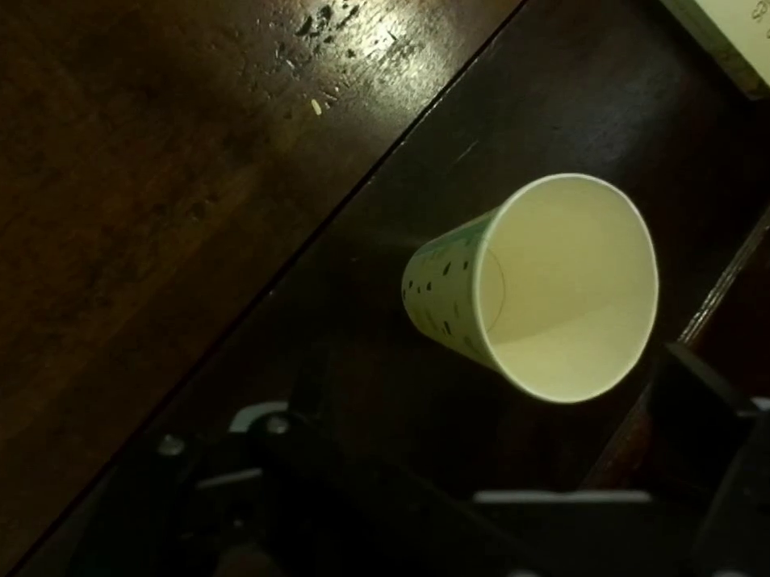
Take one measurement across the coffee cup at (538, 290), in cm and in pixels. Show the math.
Real span ≈ 8.7 cm
Opposite edges: (491, 210), (601, 395)
Span in pixels = √((601 − 491)² + (395 − 210)²) = 215 px
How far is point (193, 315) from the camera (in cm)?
29.5
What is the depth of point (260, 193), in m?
0.307
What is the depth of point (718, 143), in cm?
40.5
